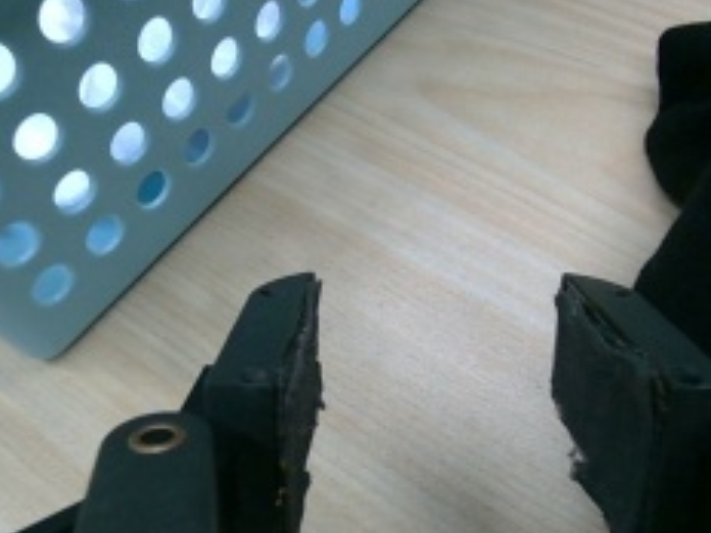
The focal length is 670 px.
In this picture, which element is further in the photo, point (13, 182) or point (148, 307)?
point (148, 307)

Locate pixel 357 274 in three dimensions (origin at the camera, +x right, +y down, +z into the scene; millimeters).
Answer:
(1, 2, 163)

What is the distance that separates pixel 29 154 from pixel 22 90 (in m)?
0.017

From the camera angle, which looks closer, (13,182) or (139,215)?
(13,182)

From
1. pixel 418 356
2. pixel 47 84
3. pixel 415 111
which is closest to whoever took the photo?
pixel 47 84

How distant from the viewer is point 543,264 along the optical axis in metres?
0.160

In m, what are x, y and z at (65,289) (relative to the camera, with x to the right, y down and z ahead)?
(-0.063, 0.005, 0.146)

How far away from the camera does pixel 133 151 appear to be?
0.144 metres

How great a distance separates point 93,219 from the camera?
0.465ft

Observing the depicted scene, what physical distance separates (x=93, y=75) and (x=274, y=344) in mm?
78

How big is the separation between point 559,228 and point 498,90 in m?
0.050

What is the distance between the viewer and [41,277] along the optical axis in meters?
0.143

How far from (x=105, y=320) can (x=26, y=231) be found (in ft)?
0.119

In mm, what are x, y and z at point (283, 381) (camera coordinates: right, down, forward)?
(-8, 13, 73)

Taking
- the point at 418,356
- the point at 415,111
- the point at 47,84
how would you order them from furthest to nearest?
1. the point at 415,111
2. the point at 418,356
3. the point at 47,84

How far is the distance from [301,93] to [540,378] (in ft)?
0.322

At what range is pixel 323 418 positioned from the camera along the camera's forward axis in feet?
0.472

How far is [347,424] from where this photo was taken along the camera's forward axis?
0.468 ft

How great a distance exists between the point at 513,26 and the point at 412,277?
0.096m

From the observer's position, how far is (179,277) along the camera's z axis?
167mm

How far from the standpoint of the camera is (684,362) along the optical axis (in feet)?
0.239

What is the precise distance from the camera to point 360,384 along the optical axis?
0.147 m

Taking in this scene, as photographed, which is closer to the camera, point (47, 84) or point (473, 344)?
point (47, 84)
